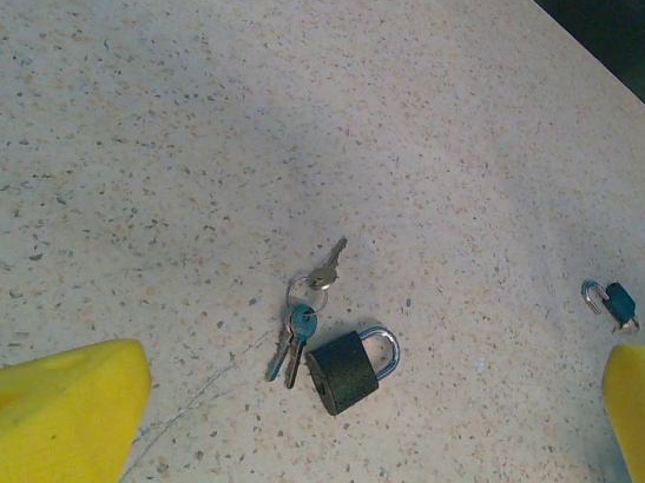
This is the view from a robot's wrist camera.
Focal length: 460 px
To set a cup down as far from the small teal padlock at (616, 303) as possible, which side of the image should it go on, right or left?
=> left
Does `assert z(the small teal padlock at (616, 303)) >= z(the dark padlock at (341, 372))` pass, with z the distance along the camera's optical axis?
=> yes
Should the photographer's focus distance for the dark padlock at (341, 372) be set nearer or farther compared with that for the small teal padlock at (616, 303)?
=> nearer
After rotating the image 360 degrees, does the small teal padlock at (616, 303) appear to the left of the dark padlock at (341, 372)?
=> no
